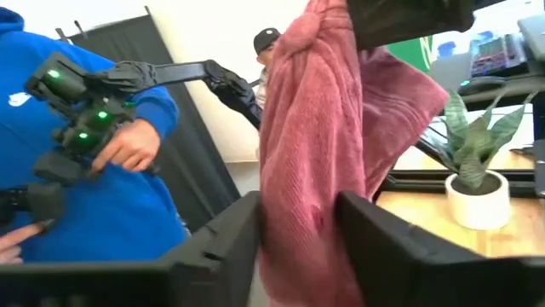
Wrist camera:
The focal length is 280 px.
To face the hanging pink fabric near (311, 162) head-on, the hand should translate 2 mm right and 16 mm up.
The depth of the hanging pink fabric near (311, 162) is 104 mm.
